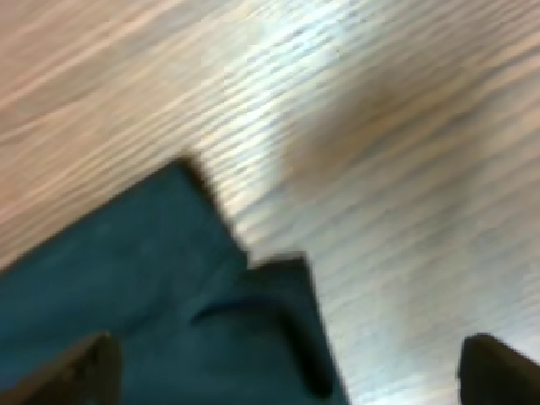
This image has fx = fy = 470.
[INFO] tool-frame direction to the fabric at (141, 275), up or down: down
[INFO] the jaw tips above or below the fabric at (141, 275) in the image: below
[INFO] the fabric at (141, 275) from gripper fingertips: 0.163 m
